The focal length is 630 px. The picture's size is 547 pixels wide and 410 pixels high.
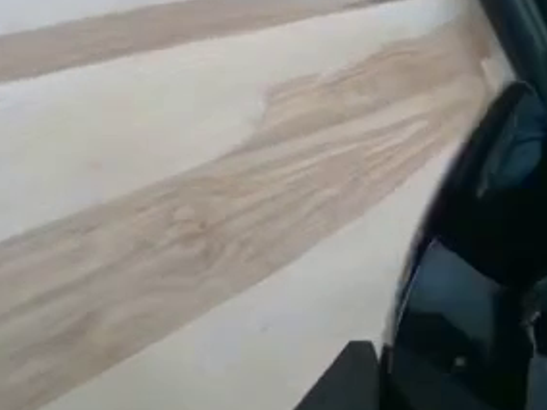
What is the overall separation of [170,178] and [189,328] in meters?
0.052

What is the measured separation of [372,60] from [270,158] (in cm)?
8.9

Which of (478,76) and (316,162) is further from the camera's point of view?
(478,76)

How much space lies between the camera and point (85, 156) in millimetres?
204

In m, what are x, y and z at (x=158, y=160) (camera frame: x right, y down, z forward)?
(-0.038, -0.015, 0.218)

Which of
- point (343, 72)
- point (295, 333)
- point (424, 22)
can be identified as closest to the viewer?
point (295, 333)

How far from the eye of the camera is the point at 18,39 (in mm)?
204

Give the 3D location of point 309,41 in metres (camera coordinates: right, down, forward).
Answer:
(0.016, -0.071, 0.281)

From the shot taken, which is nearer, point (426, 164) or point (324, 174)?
point (324, 174)

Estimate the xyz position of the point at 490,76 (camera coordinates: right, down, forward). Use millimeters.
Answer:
(125, -74, 360)

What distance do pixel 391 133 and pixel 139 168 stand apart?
0.425 feet

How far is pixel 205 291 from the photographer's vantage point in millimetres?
212

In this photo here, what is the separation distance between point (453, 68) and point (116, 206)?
21.5 cm

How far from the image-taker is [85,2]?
222mm

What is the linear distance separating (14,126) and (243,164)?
80 millimetres

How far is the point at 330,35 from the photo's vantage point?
0.289 m

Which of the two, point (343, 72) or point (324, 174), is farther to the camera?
point (343, 72)

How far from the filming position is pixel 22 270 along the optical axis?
181mm

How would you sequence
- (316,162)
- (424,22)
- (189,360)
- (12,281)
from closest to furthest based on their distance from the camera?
(12,281)
(189,360)
(316,162)
(424,22)

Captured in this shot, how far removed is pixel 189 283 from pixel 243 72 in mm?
91

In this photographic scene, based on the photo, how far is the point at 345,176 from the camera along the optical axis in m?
0.267

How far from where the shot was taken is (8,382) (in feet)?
0.557

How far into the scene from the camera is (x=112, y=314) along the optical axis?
19.2 cm
